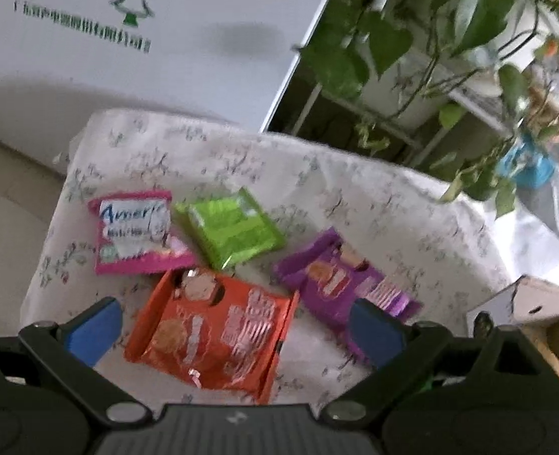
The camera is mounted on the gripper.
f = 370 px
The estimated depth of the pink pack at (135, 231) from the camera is 259 mm.
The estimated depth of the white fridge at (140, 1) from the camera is 314 mm.
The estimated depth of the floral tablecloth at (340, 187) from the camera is 425 mm.
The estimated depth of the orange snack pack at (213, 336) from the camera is 226 mm.
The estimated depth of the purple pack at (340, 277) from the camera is 304 mm.
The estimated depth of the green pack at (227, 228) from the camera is 303 mm.
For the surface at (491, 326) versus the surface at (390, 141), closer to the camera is the surface at (491, 326).
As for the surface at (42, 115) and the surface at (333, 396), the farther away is the surface at (42, 115).
